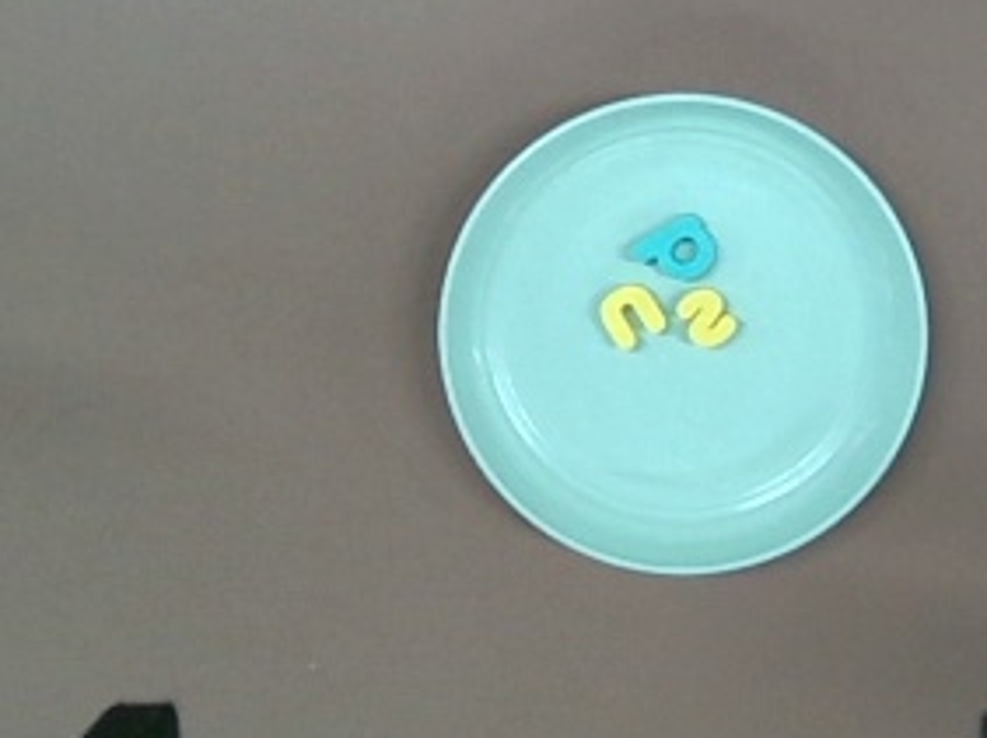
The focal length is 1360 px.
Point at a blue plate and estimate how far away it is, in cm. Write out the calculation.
Position in the image: (684, 452)
Edges: (442, 334), (925, 334)
Span in the image = 925 - 442 = 483 px
Real span ~ 19.7 cm
Depth = focal length * real span / span in the image = 1360 * 19.7 / 483 = 55.5 cm
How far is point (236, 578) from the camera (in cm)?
59.4
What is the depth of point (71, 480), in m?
0.59
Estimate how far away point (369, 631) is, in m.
0.59
